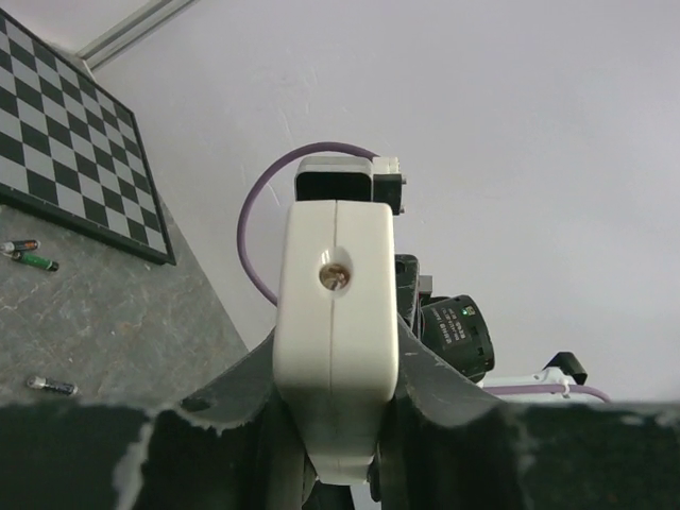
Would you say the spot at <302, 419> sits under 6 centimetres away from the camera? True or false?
false
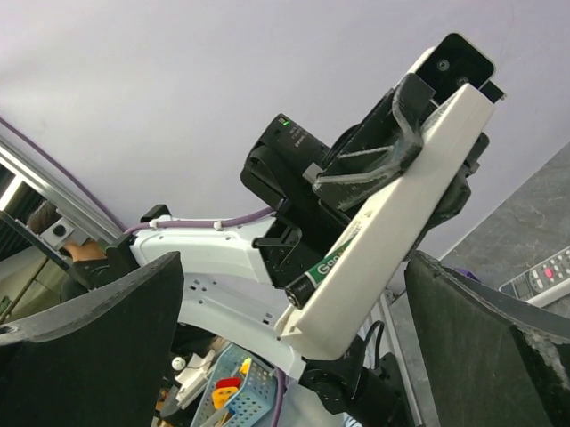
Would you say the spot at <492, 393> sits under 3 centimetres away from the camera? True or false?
false
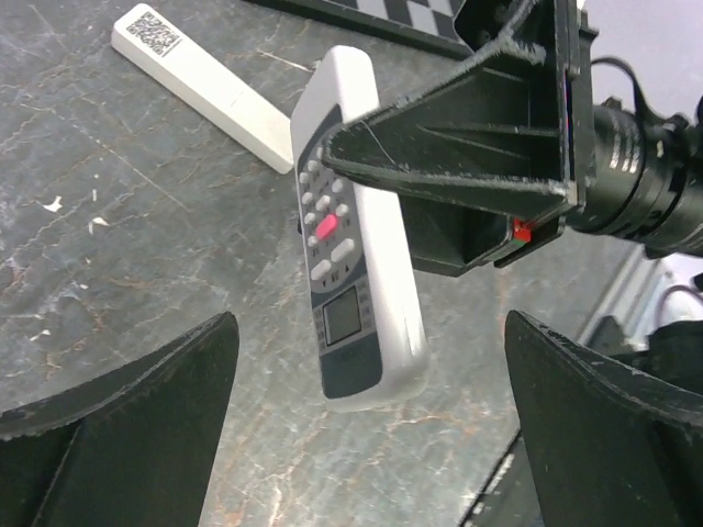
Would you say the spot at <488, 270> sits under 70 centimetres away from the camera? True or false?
true
